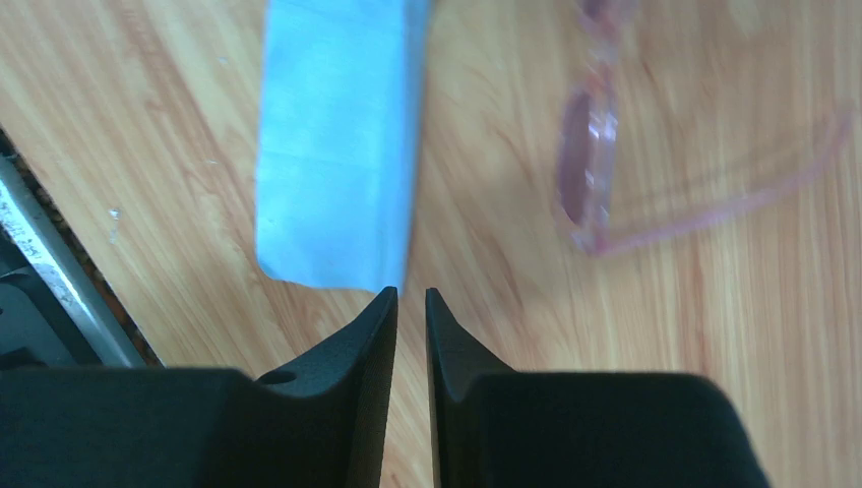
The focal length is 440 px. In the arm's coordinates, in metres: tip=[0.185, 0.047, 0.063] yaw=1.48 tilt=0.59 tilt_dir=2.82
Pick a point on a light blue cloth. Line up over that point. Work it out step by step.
Light blue cloth: pixel (346, 45)
Going straight down, the gripper lands at: (398, 256)
Gap right in the picture ≈ -0.019 m
Gap up in the picture ≈ 0.086 m
Picture right, in the arm's axes = (cos(yaw), sin(yaw)) = (cos(1.48), sin(1.48)) = (0.091, 0.996)
Picture up, in the arm's axes = (-sin(yaw), cos(yaw)) = (-0.996, 0.091)
Move = gap right * picture right + gap up * picture up = -0.019 * (0.091, 0.996) + 0.086 * (-0.996, 0.091) = (-0.087, -0.011) m
Goal = tip + move = (0.185, 0.047) + (-0.087, -0.011) = (0.098, 0.036) m
Distance to move = sqrt((-0.087)^2 + (-0.011)^2) = 0.088 m
Lined up before moving (within 0.02 m)? 0.088 >= 0.02, so no
